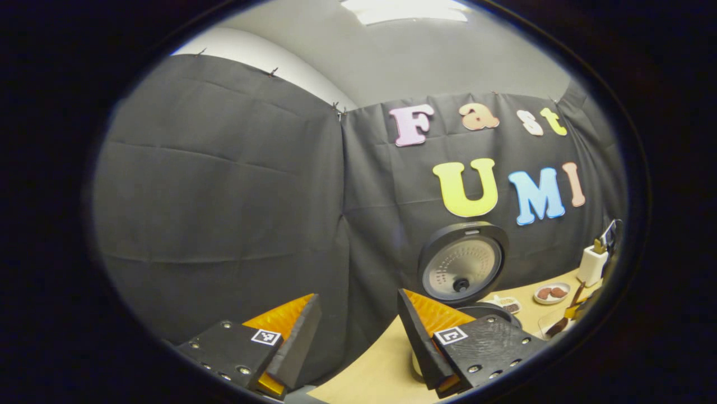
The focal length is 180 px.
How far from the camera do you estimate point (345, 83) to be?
233.5 centimetres

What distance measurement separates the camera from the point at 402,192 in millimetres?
969

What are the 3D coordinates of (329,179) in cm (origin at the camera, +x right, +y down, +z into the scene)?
(-16.8, -16.5, 104.8)

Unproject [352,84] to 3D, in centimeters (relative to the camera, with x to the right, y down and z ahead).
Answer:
(-8.6, -227.4, 237.3)

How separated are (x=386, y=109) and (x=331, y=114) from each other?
0.42 meters

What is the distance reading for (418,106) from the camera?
102.0cm

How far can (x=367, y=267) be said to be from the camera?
978mm

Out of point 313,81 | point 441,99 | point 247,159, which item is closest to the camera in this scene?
point 247,159

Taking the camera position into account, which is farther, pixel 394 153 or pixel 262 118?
pixel 394 153

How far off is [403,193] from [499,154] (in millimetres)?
652

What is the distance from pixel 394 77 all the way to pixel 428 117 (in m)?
1.99

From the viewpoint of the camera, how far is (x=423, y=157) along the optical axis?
0.95 m

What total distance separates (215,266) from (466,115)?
1544 millimetres

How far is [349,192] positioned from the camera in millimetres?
1097

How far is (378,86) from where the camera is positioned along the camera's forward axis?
2395 mm

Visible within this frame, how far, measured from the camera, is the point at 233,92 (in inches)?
19.73

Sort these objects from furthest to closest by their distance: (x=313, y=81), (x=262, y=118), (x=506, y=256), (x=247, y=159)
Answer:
(x=313, y=81)
(x=262, y=118)
(x=247, y=159)
(x=506, y=256)

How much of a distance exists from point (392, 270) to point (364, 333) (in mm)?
622

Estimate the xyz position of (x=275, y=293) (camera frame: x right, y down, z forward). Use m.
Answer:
(-0.332, 0.409, 0.589)

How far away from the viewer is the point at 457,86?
198.5 cm

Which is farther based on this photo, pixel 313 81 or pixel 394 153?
pixel 313 81

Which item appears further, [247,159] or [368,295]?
[368,295]

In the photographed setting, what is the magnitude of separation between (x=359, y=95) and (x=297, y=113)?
2.46 metres
